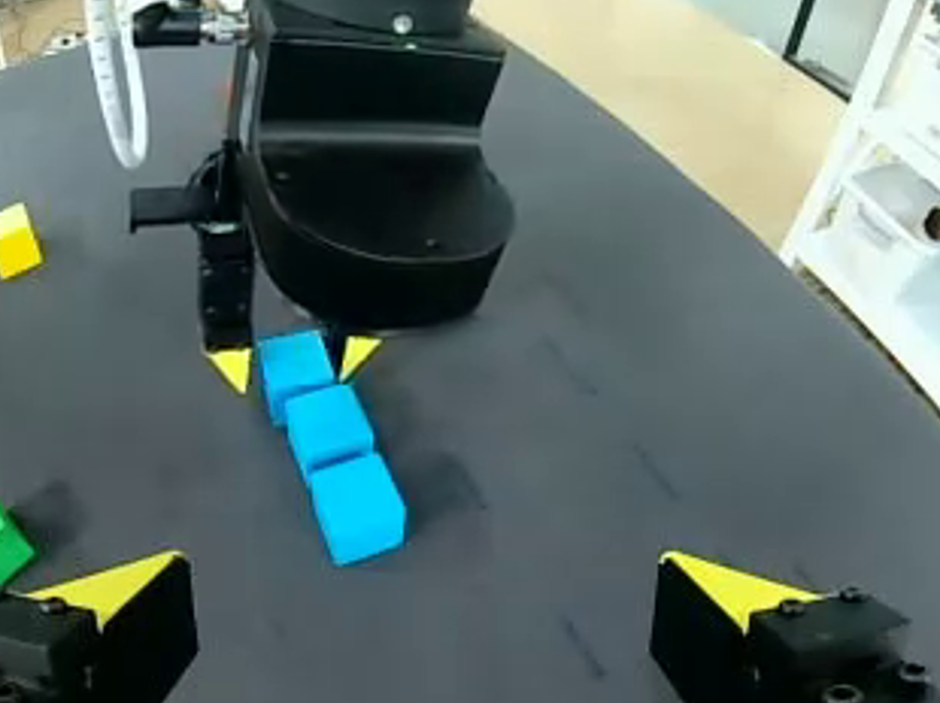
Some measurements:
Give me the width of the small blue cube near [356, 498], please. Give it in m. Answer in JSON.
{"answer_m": 0.032}
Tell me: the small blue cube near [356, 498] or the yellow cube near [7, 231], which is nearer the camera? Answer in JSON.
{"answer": "small blue cube"}
